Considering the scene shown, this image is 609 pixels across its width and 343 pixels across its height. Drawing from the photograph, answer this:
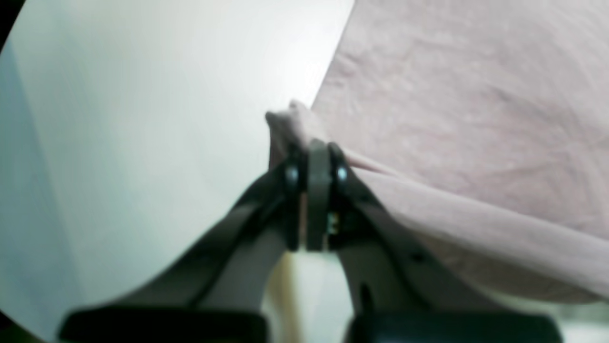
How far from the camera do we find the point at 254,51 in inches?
8.05

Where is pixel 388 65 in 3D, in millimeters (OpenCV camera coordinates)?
(63, -87, 206)

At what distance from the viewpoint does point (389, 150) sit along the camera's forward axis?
201mm

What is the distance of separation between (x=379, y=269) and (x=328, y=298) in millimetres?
137

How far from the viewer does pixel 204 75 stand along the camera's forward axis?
20.2cm

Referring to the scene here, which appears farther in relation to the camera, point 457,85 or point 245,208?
point 457,85

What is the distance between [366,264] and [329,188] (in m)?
0.031

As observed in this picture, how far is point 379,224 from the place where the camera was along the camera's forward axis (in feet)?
0.246

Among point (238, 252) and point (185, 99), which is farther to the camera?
point (185, 99)

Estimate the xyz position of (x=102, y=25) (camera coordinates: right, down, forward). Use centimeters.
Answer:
(-16.7, -12.0, 20.4)

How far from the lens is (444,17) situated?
21.1 cm

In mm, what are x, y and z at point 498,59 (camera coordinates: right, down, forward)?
(155, -94, 210)

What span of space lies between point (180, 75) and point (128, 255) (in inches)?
5.52

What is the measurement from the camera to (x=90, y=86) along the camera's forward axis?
0.653 ft

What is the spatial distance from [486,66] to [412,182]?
0.114 m

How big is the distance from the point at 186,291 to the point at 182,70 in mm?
198

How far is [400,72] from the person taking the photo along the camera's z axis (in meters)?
0.206

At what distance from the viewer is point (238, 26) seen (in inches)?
8.12

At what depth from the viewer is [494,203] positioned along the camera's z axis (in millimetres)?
202

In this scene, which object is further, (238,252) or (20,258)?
(20,258)

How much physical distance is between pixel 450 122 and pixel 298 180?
164 millimetres
